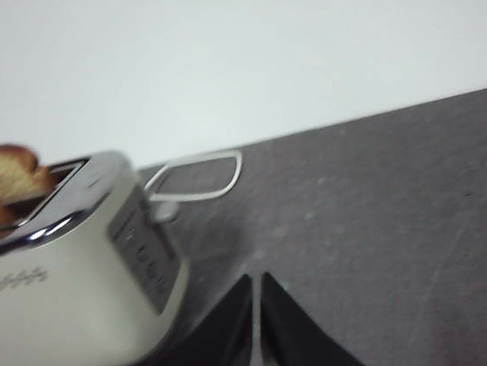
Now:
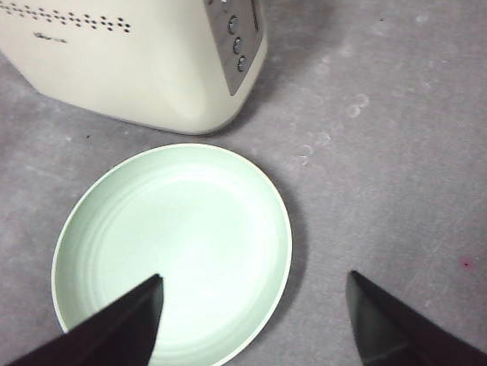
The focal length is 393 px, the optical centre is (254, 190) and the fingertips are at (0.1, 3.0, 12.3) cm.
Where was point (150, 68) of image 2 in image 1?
[71, 307]
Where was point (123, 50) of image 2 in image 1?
[43, 298]
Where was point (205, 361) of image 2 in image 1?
out of view
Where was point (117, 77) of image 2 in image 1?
[42, 328]
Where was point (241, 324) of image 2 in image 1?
out of view
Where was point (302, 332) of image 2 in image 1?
out of view
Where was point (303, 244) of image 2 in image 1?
out of view
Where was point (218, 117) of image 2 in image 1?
[150, 339]
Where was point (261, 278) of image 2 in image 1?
out of view
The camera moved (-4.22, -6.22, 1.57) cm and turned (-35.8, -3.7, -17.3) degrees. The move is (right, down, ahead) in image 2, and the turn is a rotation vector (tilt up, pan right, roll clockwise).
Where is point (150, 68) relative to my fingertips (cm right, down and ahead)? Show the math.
In image 1: (71, 307)
Lens distortion: small
Without the rotation = (71, 307) rotated by (35.8, 3.7, 17.3) degrees = (104, -3)
Parallax in y = -3 - 68 = -71 px
Pixels from centre = -3 - 190 = -193 px
Depth = (focal length * move down - pixels from centre * move ahead) / parallax = (393 * (-6.22) - (-193) * 1.57) / (-71) = (-2444.46 - (-303.01)) / (-71) = -2141.45 / (-71) = 30.2 cm
Right of the camera = (x - centre x) * depth / focal length = (150 - 254) * 30.2 / 393 = -8.0 cm
Down from the camera = (y - centre y) * depth / focal length = (68 - 190) * 30.2 / 393 = -9.4 cm
From the fingertips = (right, down, depth) - fingertips = (-8.0, -9.4, 30.2) - (0.1, 3.0, 12.3) = (-8.1, -12.4, 17.9) cm
Between the fingers? no
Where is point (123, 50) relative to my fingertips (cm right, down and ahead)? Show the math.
In image 1: (43, 298)
Lens distortion: small
Without the rotation = (43, 298) rotated by (35.8, 3.7, 17.3) degrees = (76, -22)
Parallax in y = -22 - 50 = -72 px
Pixels from centre = -22 - 190 = -212 px
Depth = (focal length * move down - pixels from centre * move ahead) / parallax = (393 * (-6.22) - (-212) * 1.57) / (-72) = (-2444.46 - (-332.84)) / (-72) = -2111.62 / (-72) = 29.3 cm
Right of the camera = (x - centre x) * depth / focal length = (123 - 254) * 29.3 / 393 = -9.8 cm
Down from the camera = (y - centre y) * depth / focal length = (50 - 190) * 29.3 / 393 = -10.4 cm
From the fingertips = (right, down, depth) - fingertips = (-9.8, -10.4, 29.3) - (0.1, 3.0, 12.3) = (-9.9, -13.4, 17.0) cm
Between the fingers? no
